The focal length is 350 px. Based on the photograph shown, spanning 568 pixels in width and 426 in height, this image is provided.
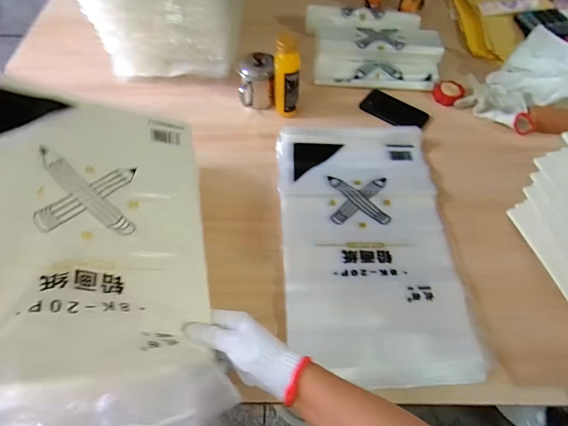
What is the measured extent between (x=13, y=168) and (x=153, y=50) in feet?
1.672

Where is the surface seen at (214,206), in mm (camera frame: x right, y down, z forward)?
(-123, -12, 621)

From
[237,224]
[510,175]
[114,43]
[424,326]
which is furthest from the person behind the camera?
[114,43]

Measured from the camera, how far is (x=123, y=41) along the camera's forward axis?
0.759m

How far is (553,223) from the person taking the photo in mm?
542

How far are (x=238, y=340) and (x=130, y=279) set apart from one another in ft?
0.477

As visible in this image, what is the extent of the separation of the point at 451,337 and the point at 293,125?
49.9 cm

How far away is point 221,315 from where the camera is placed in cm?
43.9

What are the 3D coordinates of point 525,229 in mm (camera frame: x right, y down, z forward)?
(423, 29, 611)

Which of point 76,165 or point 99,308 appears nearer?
point 99,308

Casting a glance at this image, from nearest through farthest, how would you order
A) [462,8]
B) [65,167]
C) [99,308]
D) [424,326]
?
[99,308] → [65,167] → [424,326] → [462,8]

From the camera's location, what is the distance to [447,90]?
0.793 metres

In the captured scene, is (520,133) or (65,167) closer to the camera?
(65,167)

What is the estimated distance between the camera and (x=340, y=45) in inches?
31.93

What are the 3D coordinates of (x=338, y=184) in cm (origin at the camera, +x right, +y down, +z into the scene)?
(10.4, -5.4, 67.0)

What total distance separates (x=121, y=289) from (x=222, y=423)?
3.195 ft

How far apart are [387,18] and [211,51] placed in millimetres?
444

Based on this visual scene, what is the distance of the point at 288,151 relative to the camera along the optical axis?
71.6cm

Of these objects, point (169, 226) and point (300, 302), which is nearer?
point (169, 226)

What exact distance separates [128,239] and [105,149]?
0.134 m

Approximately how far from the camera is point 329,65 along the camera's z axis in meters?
0.819

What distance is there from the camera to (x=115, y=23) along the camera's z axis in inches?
28.18

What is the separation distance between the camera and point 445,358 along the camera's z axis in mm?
524
